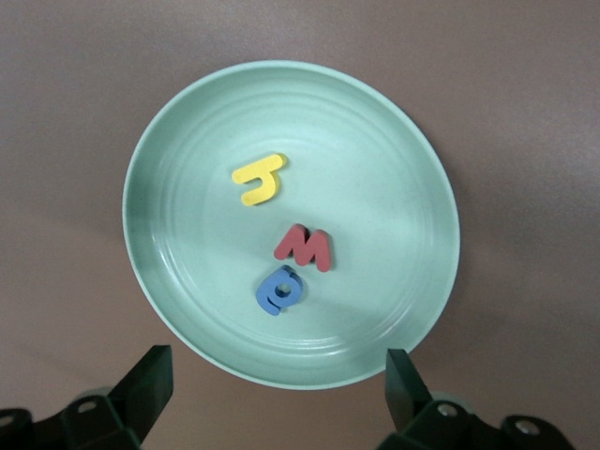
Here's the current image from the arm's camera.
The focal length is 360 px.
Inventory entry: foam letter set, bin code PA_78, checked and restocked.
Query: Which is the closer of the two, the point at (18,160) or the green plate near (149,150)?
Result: green plate near (149,150)
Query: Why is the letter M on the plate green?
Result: The letter M isn't green; it is red.
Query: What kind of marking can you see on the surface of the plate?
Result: The plate has faint concentric circular ridges on its surface.
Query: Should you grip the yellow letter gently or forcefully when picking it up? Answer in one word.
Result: Gently
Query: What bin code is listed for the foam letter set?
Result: PA_78
